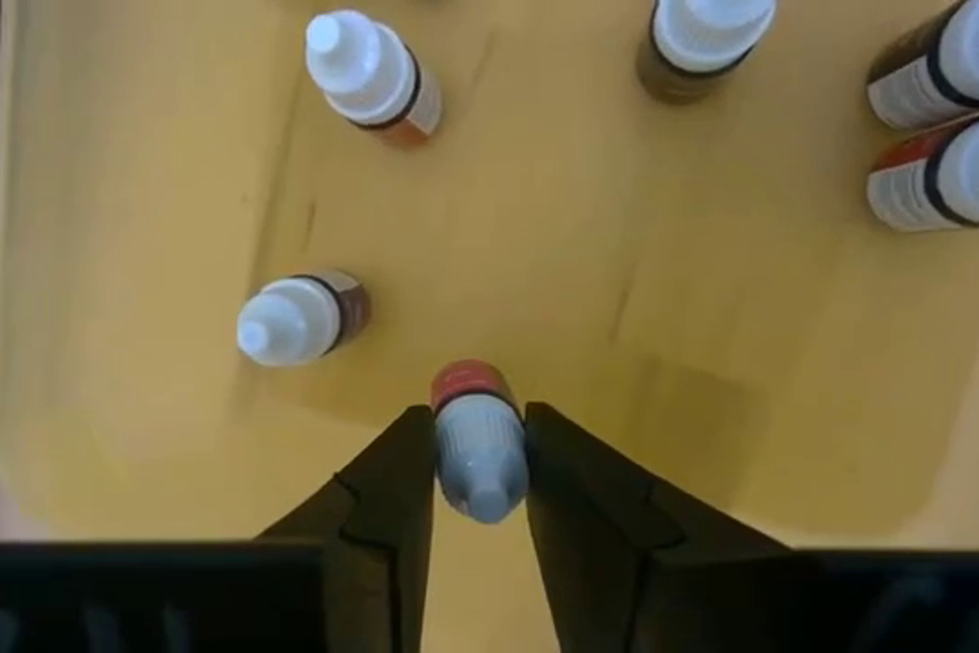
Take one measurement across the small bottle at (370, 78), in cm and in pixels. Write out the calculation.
Physical size ≈ 1.7 cm
Endpoints: (337, 112), (403, 45)
Size in pixels = √((403 - 337)² + (112 - 45)²) = 94 px
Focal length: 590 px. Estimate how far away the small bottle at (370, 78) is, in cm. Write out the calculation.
Distance from the camera = focal length × physical size / size in pixels = 590 × 1.7 / 94 = 10.7 cm
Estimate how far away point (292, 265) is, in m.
0.151
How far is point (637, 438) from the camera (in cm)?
13.6
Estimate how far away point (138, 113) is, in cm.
15.6
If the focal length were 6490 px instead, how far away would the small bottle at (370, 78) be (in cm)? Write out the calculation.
Distance from the camera = focal length × physical size / size in pixels = 6490 × 1.7 / 94 = 117.4 cm
